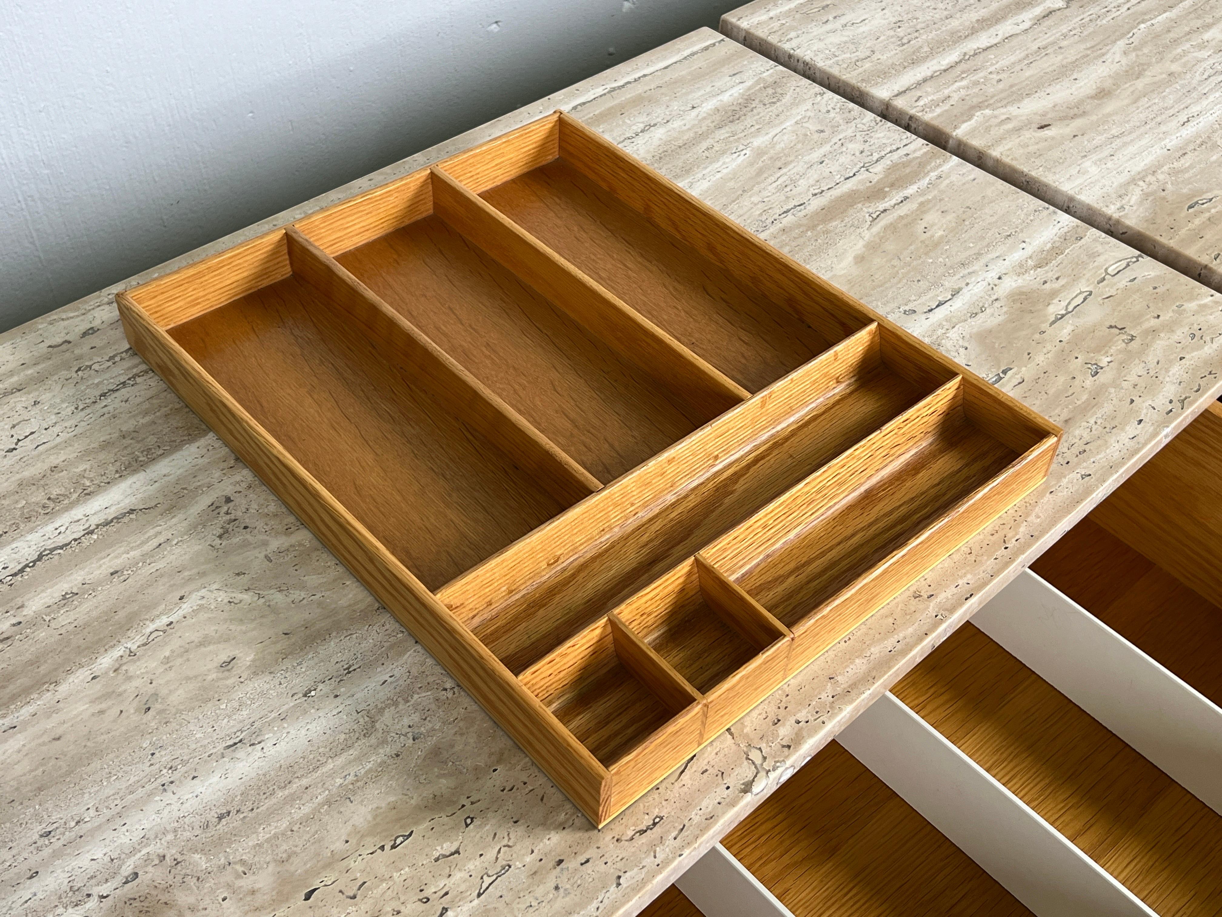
distance the small square compartment at pixel [614, 696] and the tray compartment at pixel [677, 503] Looks like 13.6 cm.
Distance of the spot at pixel [1195, 279] relative to the oak drawer organizer at pixel [588, 435]? Around 45.5 cm, point to point.
For this image, determine the depth of the oak drawer organizer at pixel [588, 435]. About 101.5 cm.
